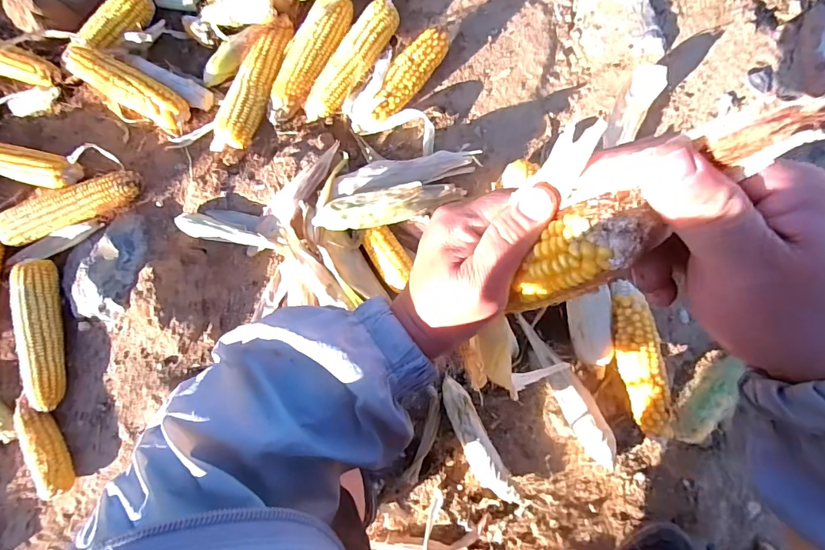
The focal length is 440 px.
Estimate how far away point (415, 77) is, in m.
0.545
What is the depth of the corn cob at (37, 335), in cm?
56.2
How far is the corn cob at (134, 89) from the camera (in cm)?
60.3
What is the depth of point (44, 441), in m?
0.537
